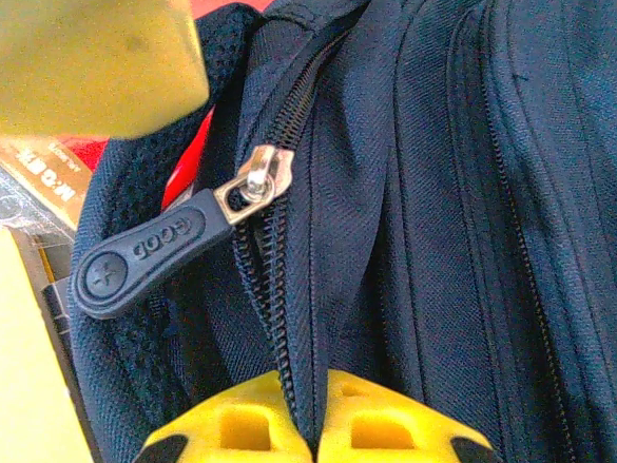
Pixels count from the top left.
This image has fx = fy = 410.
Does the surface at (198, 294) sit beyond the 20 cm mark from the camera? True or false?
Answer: false
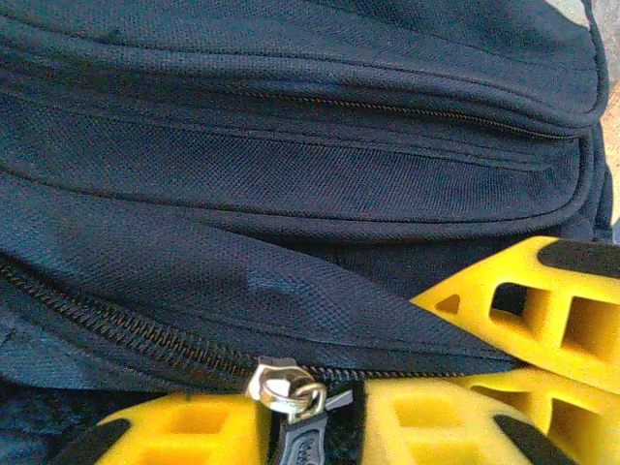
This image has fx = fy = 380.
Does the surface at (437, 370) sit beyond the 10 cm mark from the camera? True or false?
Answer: false
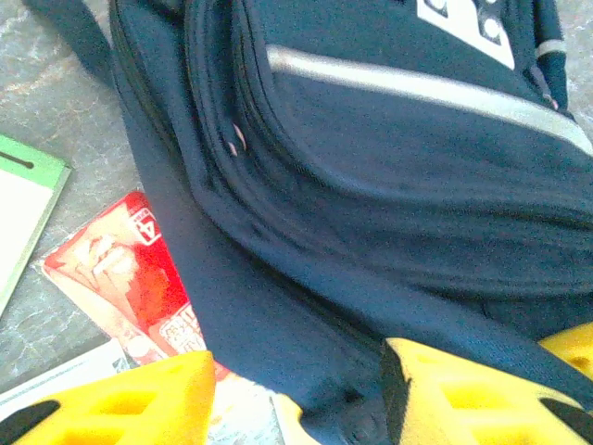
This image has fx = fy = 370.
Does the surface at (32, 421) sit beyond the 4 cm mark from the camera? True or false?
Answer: true
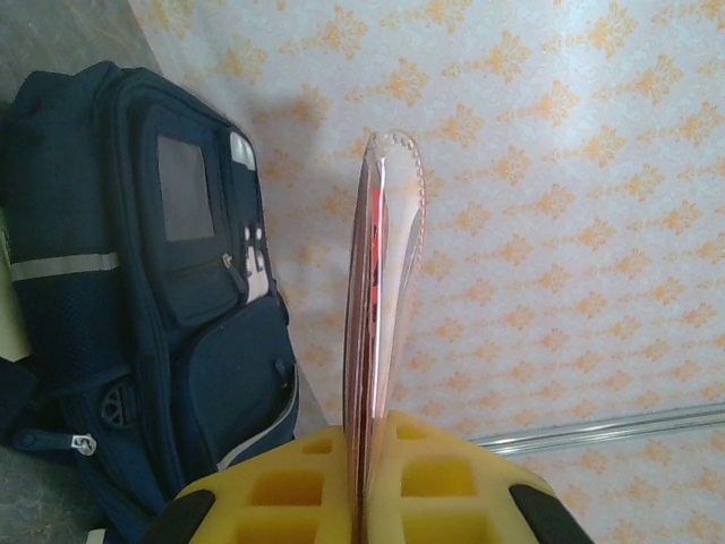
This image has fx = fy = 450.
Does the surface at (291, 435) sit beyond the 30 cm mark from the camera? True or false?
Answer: true
